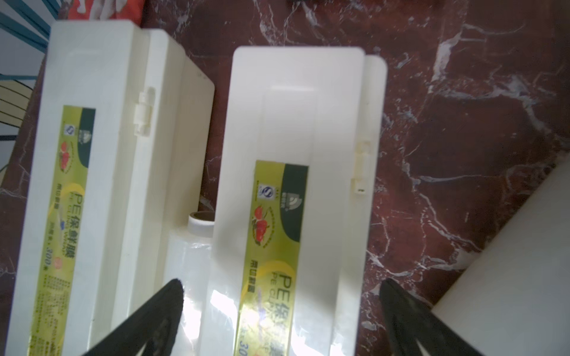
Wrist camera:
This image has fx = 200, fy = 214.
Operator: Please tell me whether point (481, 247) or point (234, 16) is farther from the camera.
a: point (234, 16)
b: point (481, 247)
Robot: a: point (234, 16)
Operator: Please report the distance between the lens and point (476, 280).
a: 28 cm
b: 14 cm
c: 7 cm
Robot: b: 14 cm
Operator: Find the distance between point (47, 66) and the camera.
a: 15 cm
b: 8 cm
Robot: a: 15 cm
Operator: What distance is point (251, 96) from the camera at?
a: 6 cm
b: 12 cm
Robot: b: 12 cm
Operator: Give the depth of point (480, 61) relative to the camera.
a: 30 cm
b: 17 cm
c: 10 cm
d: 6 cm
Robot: b: 17 cm
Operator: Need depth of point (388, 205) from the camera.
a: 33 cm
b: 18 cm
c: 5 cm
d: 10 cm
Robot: b: 18 cm
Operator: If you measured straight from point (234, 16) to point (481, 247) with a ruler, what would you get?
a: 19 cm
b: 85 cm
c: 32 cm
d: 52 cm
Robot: c: 32 cm
